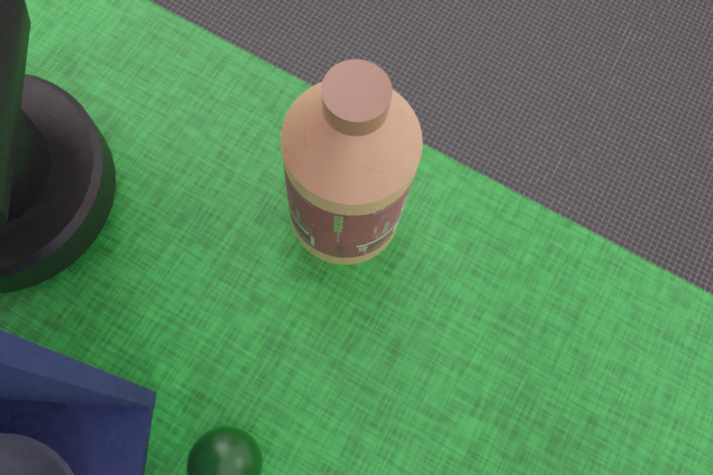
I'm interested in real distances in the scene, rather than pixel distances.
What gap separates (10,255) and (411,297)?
0.228m

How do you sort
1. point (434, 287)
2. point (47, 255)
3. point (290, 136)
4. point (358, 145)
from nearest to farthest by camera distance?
point (358, 145) → point (290, 136) → point (47, 255) → point (434, 287)

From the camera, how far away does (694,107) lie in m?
1.169

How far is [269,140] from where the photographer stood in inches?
17.12

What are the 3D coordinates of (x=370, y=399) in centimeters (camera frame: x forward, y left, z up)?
(38.7, -0.8, -9.4)

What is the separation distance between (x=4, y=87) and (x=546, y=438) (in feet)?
1.102

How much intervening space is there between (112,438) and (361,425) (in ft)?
0.449

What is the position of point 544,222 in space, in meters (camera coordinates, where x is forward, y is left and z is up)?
(0.427, -0.120, 0.010)

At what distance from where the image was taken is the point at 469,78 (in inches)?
45.83

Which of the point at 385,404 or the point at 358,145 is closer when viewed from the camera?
the point at 358,145

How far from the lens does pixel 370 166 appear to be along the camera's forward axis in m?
0.303

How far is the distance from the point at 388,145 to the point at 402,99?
0.120 feet

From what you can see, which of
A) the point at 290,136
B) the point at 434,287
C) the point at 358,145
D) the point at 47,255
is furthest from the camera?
the point at 434,287

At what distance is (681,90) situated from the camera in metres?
1.178

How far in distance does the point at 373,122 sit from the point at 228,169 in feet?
0.562

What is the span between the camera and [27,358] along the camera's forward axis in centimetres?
21.4

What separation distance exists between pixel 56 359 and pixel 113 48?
27.8cm

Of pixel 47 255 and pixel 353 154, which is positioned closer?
pixel 353 154

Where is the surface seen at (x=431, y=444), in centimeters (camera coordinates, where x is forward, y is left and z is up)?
(38.1, -4.3, -11.8)

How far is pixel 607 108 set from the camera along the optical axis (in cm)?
115.9

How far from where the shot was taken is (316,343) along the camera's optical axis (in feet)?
1.298

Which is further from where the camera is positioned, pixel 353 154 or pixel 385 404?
pixel 385 404

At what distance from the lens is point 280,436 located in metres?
0.378
